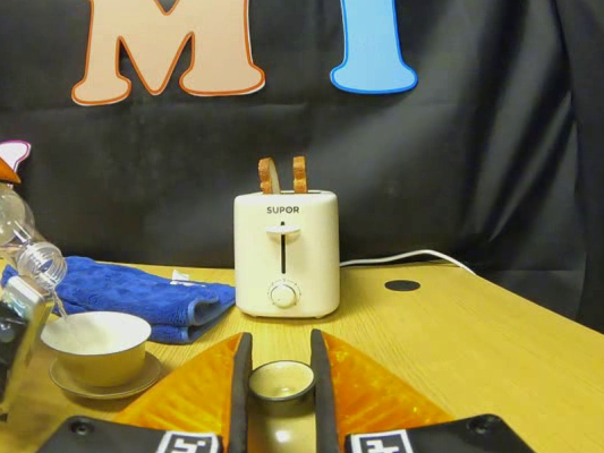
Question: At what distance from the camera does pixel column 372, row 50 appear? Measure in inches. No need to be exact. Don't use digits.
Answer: twenty-five inches

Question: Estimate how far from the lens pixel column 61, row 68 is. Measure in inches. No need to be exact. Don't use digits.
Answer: twenty-three inches

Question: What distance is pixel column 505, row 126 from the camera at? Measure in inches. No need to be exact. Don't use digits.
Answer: twenty-four inches

